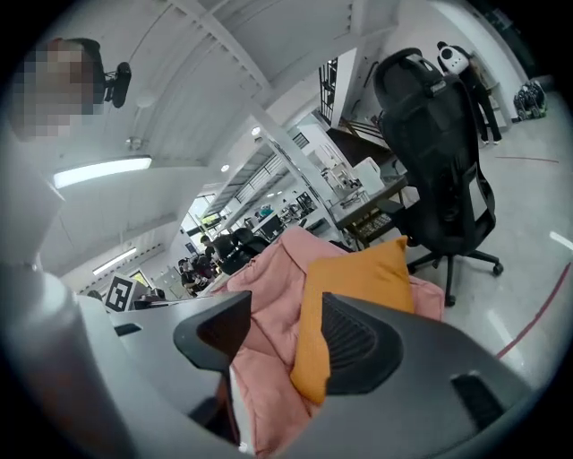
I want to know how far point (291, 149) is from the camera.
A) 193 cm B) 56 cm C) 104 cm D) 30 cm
A)
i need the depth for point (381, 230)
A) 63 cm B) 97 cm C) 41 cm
B)
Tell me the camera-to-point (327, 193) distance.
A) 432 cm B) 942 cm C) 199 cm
C)
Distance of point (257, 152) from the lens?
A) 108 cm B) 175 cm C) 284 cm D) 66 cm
B)
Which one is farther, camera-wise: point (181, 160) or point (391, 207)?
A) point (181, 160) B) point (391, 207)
A)
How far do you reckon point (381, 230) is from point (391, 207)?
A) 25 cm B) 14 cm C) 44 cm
C)
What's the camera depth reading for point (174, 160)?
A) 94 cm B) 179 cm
B)
